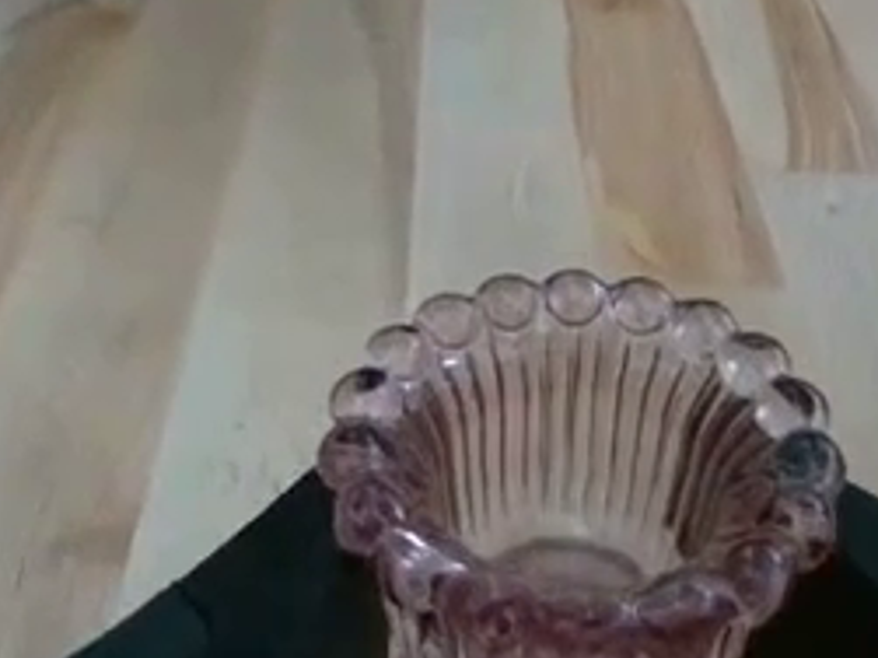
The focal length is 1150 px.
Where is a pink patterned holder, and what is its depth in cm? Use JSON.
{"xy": [582, 456], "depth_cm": 10.7}
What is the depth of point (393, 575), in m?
0.08
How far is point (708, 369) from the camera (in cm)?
9.8
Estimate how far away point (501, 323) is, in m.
0.10
